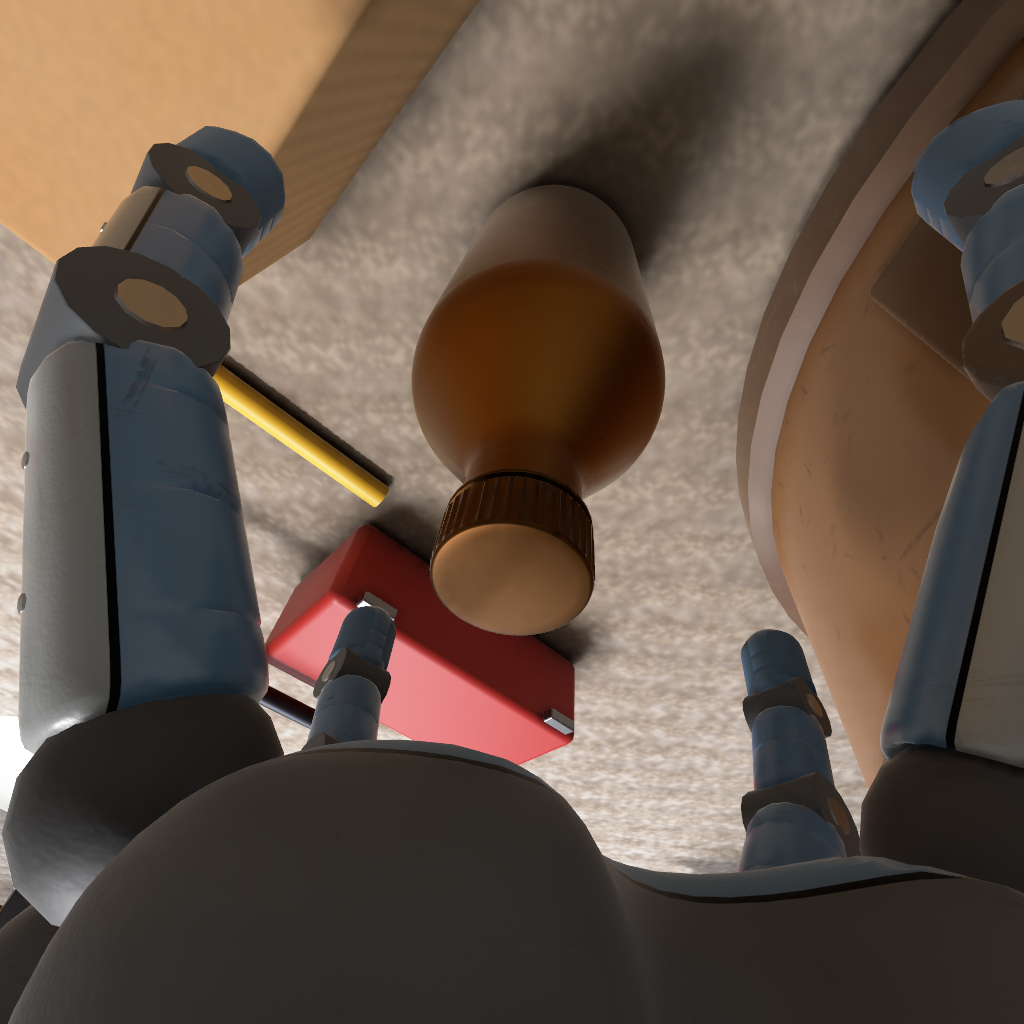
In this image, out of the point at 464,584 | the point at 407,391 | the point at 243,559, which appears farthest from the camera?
the point at 407,391

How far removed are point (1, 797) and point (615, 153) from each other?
1.38 meters

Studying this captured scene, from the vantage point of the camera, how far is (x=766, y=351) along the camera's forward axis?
316 mm

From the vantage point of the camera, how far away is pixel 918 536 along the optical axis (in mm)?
193

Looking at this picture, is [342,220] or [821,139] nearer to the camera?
[821,139]

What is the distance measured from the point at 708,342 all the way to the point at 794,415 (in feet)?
0.28

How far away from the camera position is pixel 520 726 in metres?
0.50

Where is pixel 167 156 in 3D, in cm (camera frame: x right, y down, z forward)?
(-6.1, -6.3, 9.8)

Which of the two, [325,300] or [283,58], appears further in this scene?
[325,300]

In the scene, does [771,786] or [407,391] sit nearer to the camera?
[771,786]

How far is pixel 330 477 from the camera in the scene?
18.01 inches

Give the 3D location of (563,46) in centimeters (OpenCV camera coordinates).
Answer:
(2.5, -22.9, 27.3)

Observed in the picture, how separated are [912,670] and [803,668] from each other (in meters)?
0.15

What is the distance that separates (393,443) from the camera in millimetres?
430

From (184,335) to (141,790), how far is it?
2.32 inches

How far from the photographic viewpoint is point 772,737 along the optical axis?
0.17 metres

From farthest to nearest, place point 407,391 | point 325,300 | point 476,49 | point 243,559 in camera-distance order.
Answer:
point 407,391
point 325,300
point 476,49
point 243,559

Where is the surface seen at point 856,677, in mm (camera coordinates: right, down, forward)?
(149, 71, 240)

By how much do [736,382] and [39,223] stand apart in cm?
36.3

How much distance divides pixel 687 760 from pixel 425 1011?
29.59 inches

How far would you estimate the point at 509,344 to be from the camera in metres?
0.18

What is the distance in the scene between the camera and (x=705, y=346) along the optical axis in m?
0.36

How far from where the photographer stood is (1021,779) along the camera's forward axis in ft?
0.15
